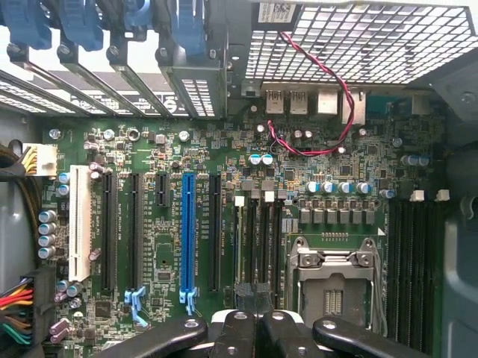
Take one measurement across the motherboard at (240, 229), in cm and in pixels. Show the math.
Physical span ≈ 27.0 cm
Opposite edges: (56, 239), (389, 221)
Span in pixels = sqrt((389 - 56)^2 + (239 - 221)^2) = 333 px
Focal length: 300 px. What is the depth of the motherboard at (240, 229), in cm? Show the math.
Distance from the camera = focal length * physical span / span in pixels = 300 * 27.0 / 333 = 24.3 cm
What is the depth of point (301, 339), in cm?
8.1
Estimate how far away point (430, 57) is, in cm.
15.8
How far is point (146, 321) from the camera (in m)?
0.235
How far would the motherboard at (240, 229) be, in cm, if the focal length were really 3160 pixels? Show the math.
Distance from the camera = focal length * physical span / span in pixels = 3160 * 27.0 / 333 = 256.2 cm
